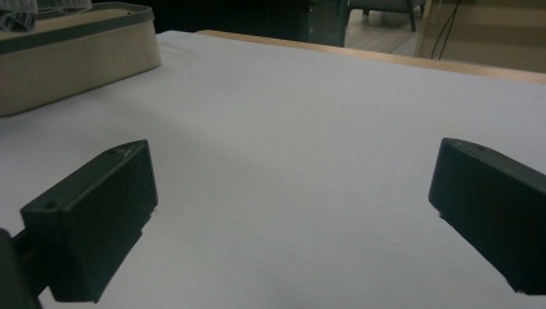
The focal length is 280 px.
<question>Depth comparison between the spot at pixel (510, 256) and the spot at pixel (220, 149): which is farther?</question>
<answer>The spot at pixel (220, 149)</answer>
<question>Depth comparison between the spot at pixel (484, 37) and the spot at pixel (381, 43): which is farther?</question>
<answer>The spot at pixel (381, 43)</answer>
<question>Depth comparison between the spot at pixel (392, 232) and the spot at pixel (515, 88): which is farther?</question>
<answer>The spot at pixel (515, 88)</answer>
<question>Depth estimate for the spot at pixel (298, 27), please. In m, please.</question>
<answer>1.589 m</answer>
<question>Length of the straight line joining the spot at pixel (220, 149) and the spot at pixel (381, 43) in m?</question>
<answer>2.923 m</answer>
